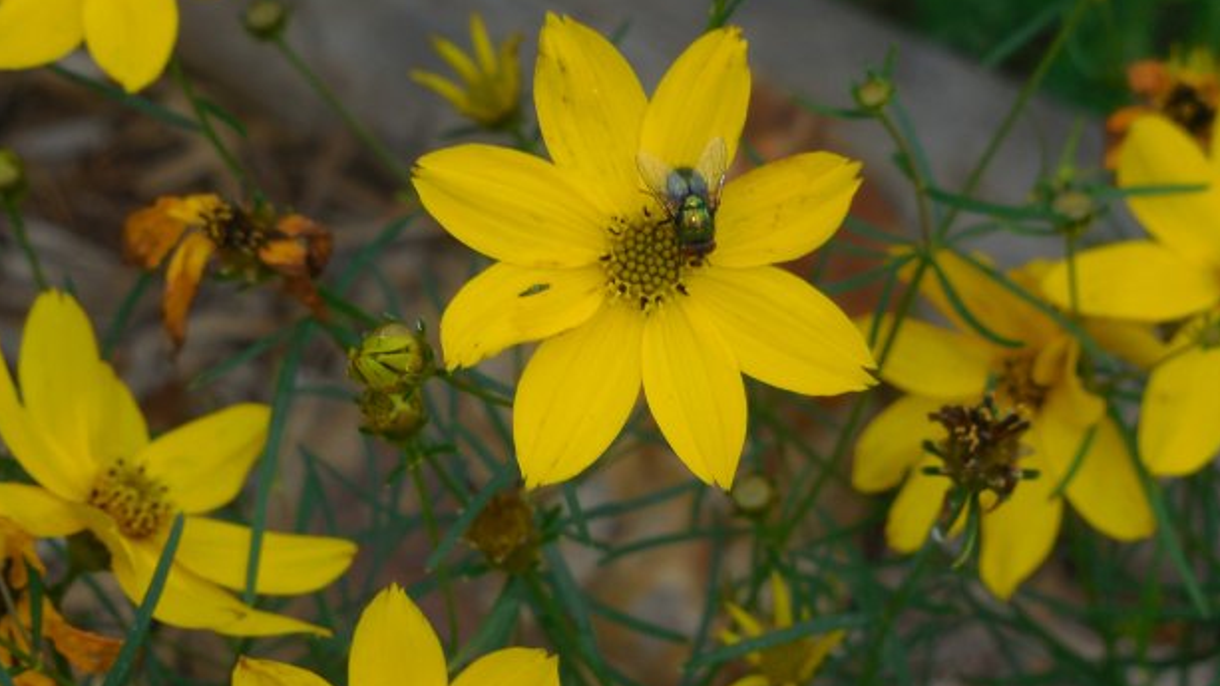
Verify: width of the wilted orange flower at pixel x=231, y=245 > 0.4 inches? yep
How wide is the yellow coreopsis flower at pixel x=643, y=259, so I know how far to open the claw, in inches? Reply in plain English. To fit around the yellow coreopsis flower at pixel x=643, y=259, the fingers should spread 1.8 inches.
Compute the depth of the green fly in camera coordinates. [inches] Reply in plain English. From the viewpoint of this photo, the green fly is 11.4 inches away.
